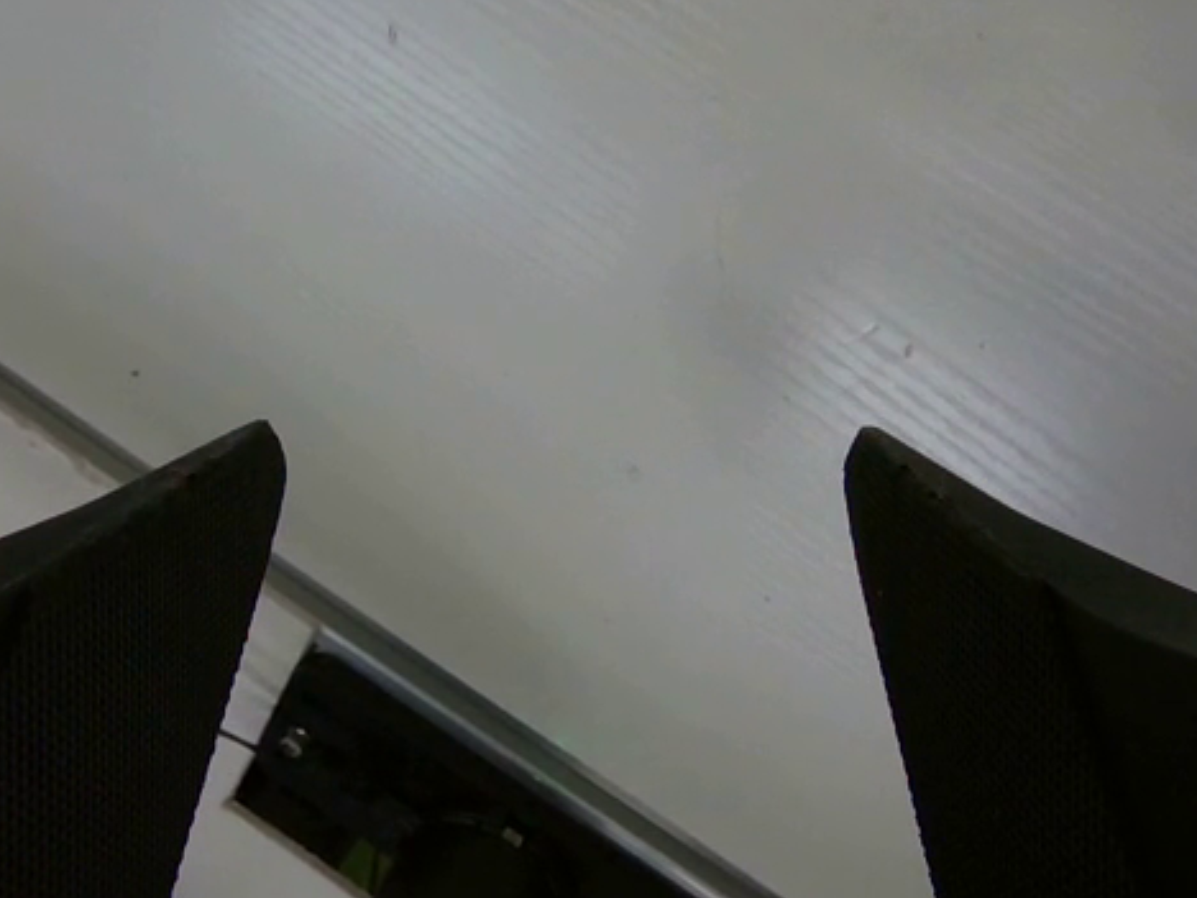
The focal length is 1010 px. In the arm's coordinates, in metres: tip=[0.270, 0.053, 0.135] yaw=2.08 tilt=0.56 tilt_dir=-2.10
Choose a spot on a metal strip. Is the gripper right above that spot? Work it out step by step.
Metal strip: pixel (349, 633)
Where the gripper would land: (732, 214)
Error right in the image ≈ -0.136 m
Error up in the image ≈ -0.174 m
Image right, in the arm's axes = (cos(yaw), sin(yaw)) = (cos(2.08), sin(2.08)) = (-0.487, 0.873)
Image up, in the arm's axes = (-sin(yaw), cos(yaw)) = (-0.873, -0.487)
Move = error right × image right + error up × image up = -0.136 × (-0.487, 0.873) + (-0.174) × (-0.873, -0.487) = (0.218, -0.034) m
Target = tip + move = (0.270, 0.053) + (0.218, -0.034) = (0.488, 0.019) m
Length of the move = √(0.218² + (-0.034)²) = 0.221 m
Lined up (within 0.02 m)? 0.221 ≥ 0.02, so no
